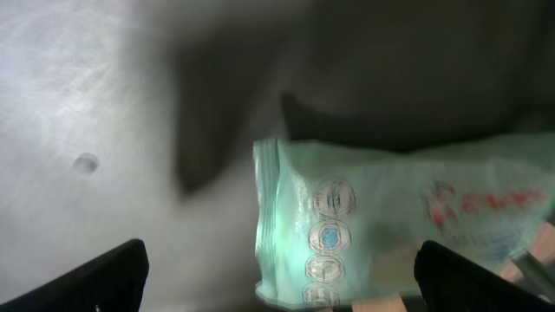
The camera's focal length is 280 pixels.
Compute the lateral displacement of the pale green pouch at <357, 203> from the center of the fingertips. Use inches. right 1 inch
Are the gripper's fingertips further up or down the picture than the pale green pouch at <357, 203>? down
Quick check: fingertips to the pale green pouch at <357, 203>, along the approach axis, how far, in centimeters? 1 centimeter
